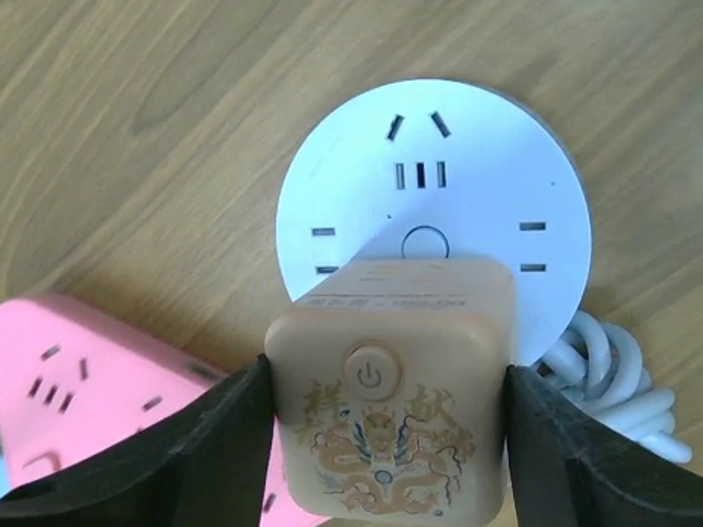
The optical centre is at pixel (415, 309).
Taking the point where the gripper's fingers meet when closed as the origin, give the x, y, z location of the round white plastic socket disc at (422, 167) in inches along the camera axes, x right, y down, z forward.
(0.3, -2.3, 1.2)
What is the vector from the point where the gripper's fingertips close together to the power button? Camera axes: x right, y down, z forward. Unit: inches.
(-0.1, -0.1, -0.8)
